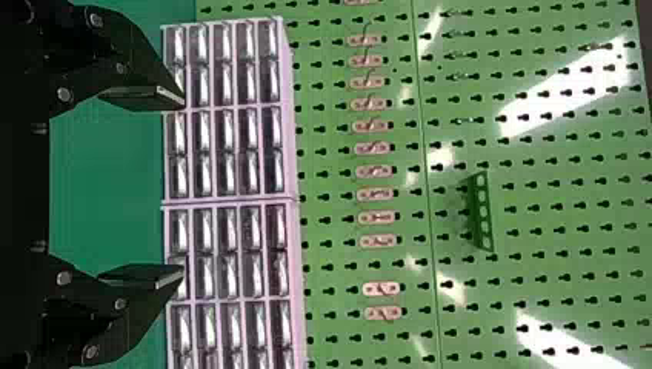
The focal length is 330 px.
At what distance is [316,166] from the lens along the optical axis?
726 millimetres

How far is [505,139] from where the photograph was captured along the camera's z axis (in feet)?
2.375

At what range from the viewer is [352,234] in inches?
27.99

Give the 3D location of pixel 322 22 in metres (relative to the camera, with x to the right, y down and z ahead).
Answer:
(-0.012, -0.377, 0.754)

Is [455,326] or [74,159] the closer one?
[74,159]

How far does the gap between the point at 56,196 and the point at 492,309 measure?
762 mm

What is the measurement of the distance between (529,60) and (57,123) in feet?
2.828

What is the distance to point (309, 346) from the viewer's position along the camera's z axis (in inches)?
27.31

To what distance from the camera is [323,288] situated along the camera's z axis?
703 mm

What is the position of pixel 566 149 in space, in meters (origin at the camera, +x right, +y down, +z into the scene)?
(0.518, -0.082, 0.713)

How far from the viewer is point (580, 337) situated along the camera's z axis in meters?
0.676

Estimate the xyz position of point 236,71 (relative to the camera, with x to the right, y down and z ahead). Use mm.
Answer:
(-162, -205, 585)

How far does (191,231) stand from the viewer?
56.4 cm

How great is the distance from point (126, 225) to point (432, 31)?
0.718m

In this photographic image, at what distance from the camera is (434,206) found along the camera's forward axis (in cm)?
71.1

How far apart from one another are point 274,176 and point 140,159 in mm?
212

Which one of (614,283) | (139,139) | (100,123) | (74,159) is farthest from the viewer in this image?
(614,283)

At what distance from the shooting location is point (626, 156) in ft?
2.322

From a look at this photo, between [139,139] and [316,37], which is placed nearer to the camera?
[139,139]

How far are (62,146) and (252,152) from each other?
0.871ft

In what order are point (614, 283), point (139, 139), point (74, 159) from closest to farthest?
point (74, 159), point (139, 139), point (614, 283)

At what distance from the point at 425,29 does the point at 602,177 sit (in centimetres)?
50.0
